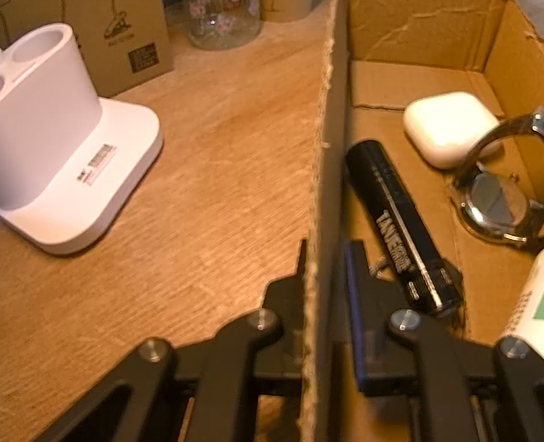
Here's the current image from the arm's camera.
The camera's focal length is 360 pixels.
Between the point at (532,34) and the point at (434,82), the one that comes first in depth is the point at (532,34).
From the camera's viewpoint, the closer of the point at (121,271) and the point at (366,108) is the point at (121,271).
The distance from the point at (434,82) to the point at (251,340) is 21 centimeters.
